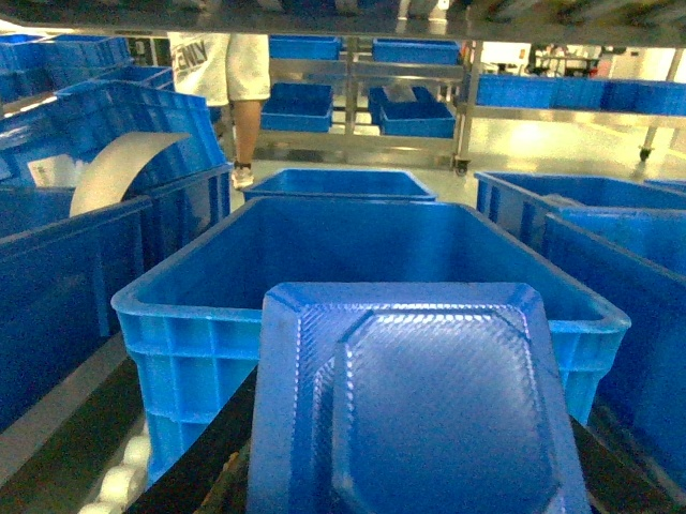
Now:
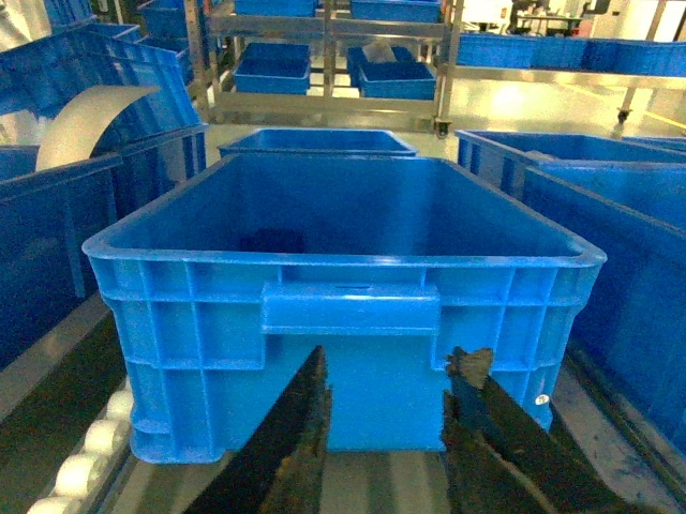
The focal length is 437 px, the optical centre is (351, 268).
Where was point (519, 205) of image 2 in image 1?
[540, 259]
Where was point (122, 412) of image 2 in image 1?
[139, 458]
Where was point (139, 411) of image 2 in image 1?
[156, 463]
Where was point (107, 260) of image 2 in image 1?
[134, 316]
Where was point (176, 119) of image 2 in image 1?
[203, 160]
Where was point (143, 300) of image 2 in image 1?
[166, 354]
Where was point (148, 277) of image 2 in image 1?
[172, 333]
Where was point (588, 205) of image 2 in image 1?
[611, 256]
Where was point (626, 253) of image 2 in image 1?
[651, 307]
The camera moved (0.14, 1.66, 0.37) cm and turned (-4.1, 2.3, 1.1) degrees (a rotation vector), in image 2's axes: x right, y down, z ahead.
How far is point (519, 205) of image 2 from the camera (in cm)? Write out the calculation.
In image 1: (540, 259)
Lens distortion: small
With the camera's turn undone = (540, 259) rotated by (4.1, -2.3, -1.1) degrees = (520, 225)
Disparity in y = 225 - 205 = 20 px
Pixels from centre = 225 - 268 = -43 px
Depth = (focal length * move down - pixels from centre * move ahead) / disparity = (437 * 1.66 - (-43) * 0.37) / 20 = (725.42 - (-15.91)) / 20 = 741.33 / 20 = 37.1 cm
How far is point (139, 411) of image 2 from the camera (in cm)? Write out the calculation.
In image 1: (156, 463)
Lens distortion: small
With the camera's turn undone = (156, 463) rotated by (4.1, -2.3, -1.1) degrees = (144, 434)
Disparity in y = 434 - 411 = 23 px
Pixels from centre = 434 - 268 = 166 px
Depth = (focal length * move down - pixels from centre * move ahead) / disparity = (437 * 1.66 - 166 * 0.37) / 23 = (725.42 - 61.42) / 23 = 664 / 23 = 28.9 cm
